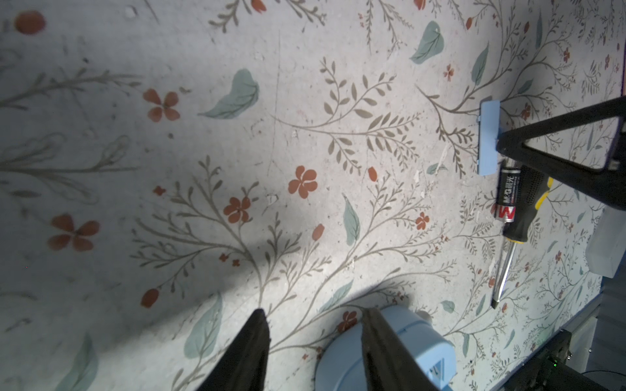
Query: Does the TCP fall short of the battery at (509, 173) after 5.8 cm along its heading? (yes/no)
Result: yes
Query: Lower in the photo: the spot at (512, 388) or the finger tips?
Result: the spot at (512, 388)
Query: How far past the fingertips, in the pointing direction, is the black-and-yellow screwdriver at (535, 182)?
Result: around 0.119 m
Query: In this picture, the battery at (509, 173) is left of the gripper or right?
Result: right
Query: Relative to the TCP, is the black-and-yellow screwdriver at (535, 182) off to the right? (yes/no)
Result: yes
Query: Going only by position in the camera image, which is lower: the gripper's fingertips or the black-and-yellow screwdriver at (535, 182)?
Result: the gripper's fingertips
